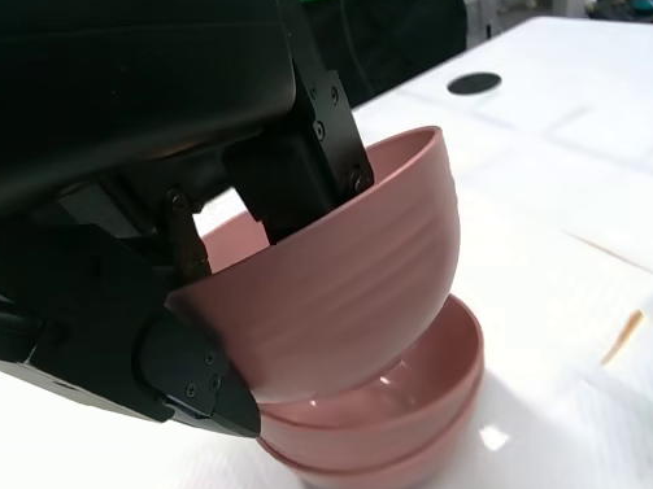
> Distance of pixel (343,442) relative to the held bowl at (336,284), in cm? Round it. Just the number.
10
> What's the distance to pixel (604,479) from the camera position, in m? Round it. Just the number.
0.24
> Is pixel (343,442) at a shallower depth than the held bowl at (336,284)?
no
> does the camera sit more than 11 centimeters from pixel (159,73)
no
